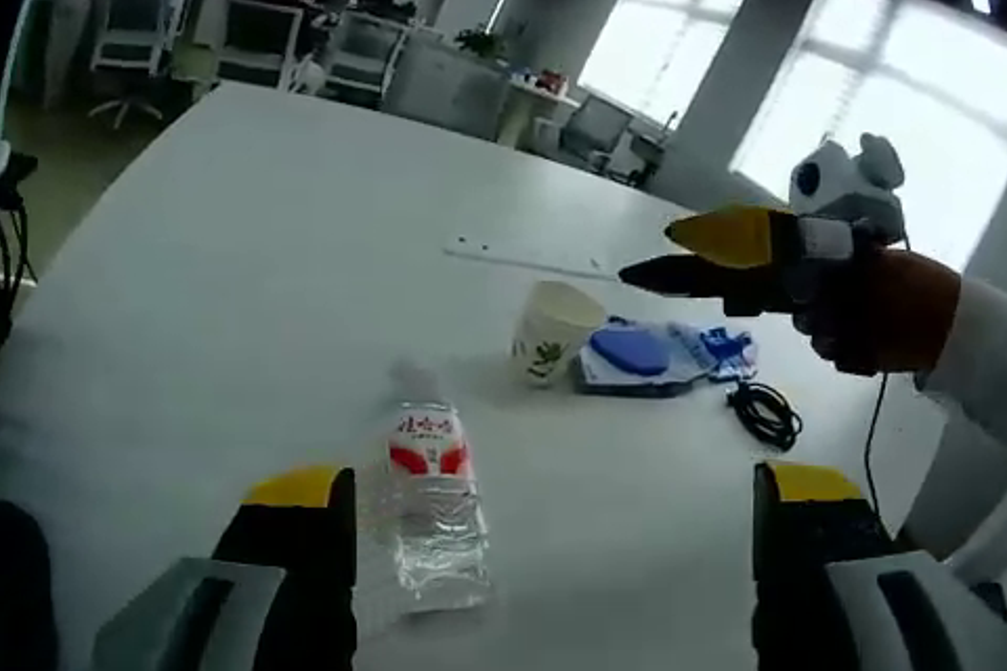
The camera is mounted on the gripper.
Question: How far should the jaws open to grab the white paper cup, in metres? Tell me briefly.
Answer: Edge to edge, the white paper cup spans 0.06 m.

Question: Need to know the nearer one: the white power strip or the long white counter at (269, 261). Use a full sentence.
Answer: Of the two, the white power strip and the long white counter, the one nearest the camera is the long white counter.

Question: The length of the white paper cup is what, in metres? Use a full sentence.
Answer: Measured along its longest side, the white paper cup is about 0.10 m.

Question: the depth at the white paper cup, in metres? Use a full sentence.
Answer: The image puts the white paper cup at a depth of 0.37 m.

